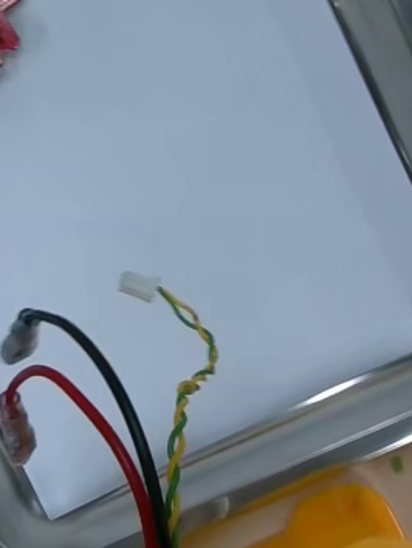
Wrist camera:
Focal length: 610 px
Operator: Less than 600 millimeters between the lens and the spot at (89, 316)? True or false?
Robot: True
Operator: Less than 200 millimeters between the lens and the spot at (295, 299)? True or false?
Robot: False
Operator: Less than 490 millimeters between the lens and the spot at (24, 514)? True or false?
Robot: True
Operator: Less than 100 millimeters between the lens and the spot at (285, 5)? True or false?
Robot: False
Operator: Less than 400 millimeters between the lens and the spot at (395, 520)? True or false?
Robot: True
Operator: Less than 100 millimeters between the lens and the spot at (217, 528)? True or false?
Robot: False
